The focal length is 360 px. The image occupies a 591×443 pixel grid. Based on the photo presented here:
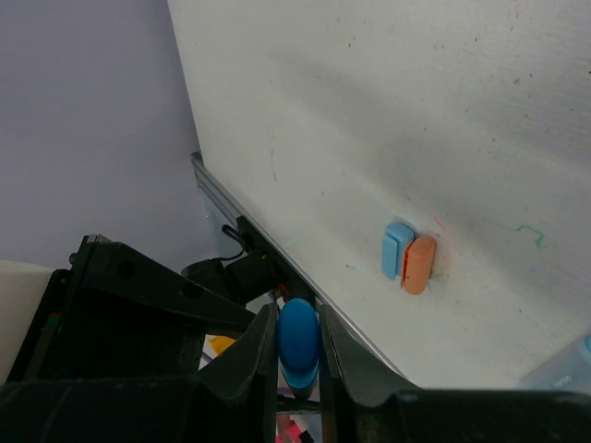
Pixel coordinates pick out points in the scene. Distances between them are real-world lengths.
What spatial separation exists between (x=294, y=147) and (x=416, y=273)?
184 mm

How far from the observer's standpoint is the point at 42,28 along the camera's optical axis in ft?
1.536

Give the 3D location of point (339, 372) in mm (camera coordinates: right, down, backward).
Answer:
(8, 33, -82)

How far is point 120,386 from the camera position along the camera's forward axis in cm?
3.6

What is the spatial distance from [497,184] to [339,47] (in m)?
0.144

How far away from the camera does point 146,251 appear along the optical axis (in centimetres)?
76.5

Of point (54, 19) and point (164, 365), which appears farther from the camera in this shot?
point (54, 19)

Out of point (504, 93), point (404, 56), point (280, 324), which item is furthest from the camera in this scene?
point (404, 56)

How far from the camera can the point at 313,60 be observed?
0.941 feet

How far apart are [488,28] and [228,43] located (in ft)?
0.992

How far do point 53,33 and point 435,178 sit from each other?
534 mm

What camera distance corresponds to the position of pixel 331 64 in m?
0.271

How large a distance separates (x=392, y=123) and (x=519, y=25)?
0.095 metres

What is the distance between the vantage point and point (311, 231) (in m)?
0.417

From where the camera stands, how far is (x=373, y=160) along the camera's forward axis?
10.89 inches

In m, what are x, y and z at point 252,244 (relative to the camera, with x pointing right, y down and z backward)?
(-0.080, 0.026, -0.576)

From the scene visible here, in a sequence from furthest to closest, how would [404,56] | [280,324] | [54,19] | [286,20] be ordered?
[54,19], [286,20], [404,56], [280,324]

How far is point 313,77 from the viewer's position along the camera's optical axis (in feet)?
0.971

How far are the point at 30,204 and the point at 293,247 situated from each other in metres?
0.441

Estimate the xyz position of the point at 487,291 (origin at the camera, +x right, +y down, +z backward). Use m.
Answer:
(0.120, 0.042, -0.236)

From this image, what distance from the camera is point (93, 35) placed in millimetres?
504

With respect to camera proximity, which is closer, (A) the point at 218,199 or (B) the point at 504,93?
(B) the point at 504,93

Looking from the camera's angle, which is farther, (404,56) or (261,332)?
(404,56)
